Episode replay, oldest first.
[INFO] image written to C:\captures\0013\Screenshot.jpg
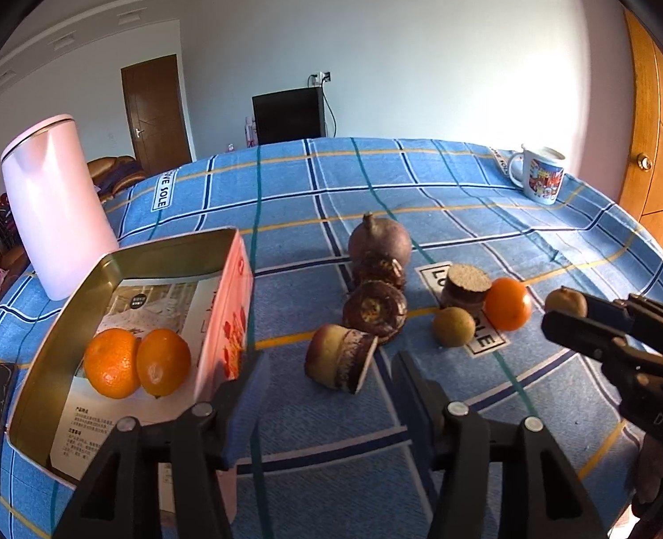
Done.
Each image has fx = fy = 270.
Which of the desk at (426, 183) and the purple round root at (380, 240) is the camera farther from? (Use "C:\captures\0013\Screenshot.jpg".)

the desk

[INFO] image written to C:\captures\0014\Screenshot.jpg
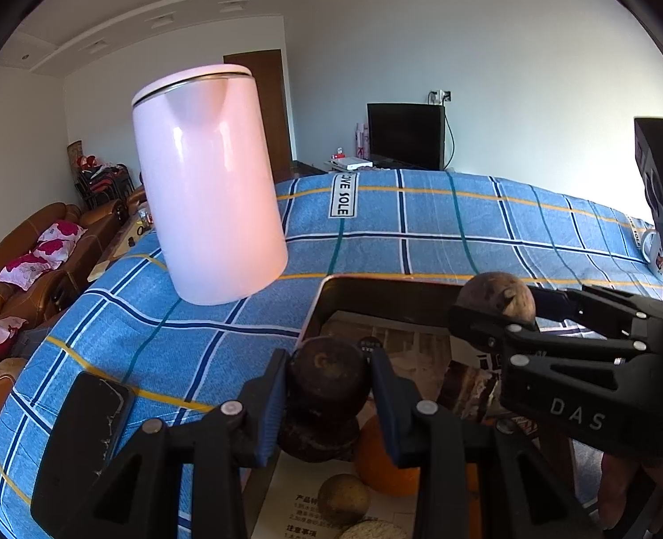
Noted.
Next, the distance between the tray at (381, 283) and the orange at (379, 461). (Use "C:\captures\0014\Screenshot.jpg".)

0.121 metres

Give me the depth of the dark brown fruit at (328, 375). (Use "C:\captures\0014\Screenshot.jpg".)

0.102 metres

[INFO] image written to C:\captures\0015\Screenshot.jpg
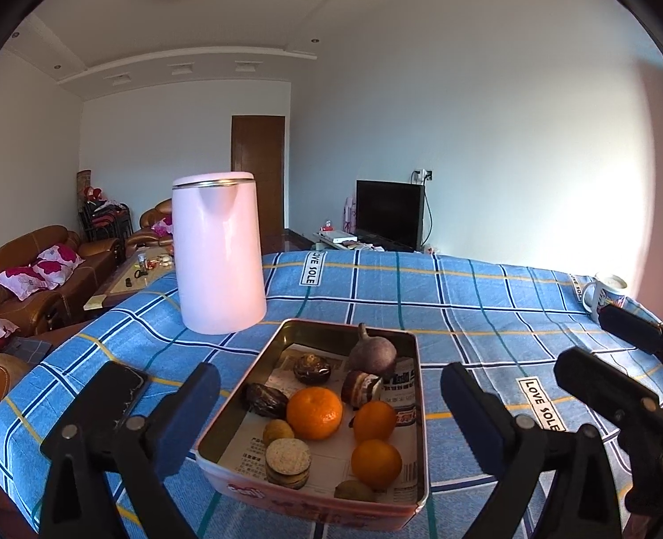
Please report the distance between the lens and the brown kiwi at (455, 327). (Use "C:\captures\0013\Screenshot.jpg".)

0.150 metres

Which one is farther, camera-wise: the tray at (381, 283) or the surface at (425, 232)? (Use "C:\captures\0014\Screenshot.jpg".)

the surface at (425, 232)

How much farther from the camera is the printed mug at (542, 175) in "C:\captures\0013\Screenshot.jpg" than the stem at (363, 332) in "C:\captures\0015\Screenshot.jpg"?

0.075 metres

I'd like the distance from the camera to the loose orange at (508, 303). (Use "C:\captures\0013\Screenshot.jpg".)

0.155 metres

